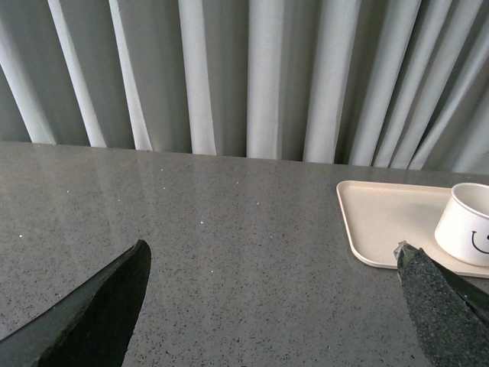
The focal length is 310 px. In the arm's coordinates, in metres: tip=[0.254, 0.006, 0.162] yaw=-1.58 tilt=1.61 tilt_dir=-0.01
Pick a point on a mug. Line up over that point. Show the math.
Mug: at (466, 233)
Where the gripper would land: below the picture
Offset right in the picture ≈ 0.300 m
Offset up in the picture ≈ 0.255 m
Picture right, in the arm's axes = (cos(yaw), sin(yaw)) = (cos(-1.58), sin(-1.58)) = (-0.009, -1.000)
Picture up, in the arm's axes = (-sin(yaw), cos(yaw)) = (1.000, -0.009)
Move = offset right · picture right + offset up · picture up = 0.300 · (-0.009, -1.000) + 0.255 · (1.000, -0.009) = (0.252, -0.302) m
New position = tip + move = (0.254, 0.006) + (0.252, -0.302) = (0.506, -0.296) m
Length of the move = √(0.252² + (-0.302)²) = 0.393 m
Lined up to begin with (within 0.02 m)? 0.393 ≥ 0.02, so no
